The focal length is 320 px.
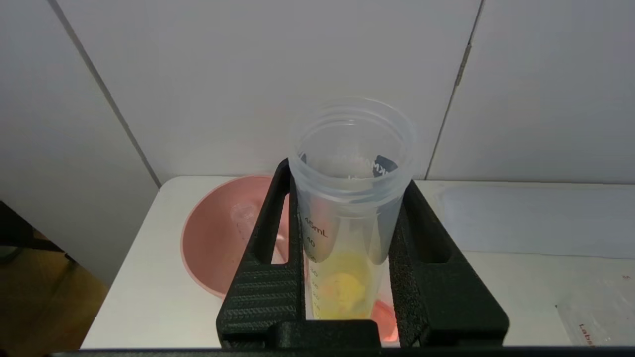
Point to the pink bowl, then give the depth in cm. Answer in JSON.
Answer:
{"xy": [208, 248], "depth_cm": 35.8}

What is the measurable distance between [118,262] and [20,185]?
309 millimetres

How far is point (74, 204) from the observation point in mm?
600

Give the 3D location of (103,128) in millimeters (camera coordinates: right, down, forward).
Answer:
(-279, -64, 420)

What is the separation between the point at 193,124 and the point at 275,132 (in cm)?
10.4

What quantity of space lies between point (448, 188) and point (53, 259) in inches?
58.07

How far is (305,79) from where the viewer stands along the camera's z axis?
0.352 m

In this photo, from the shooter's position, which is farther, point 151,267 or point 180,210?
point 180,210

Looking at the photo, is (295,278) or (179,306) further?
(179,306)

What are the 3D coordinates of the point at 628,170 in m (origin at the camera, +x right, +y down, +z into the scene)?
(0.427, -0.007, 0.431)

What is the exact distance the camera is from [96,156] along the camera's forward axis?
470 millimetres

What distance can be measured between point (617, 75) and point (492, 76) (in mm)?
127

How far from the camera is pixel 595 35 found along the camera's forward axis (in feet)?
1.004

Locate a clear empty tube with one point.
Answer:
(242, 217)

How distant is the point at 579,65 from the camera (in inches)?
12.93

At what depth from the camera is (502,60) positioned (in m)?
0.329

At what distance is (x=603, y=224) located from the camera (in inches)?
15.71

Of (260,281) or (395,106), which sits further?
(395,106)

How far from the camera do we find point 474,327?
62 mm
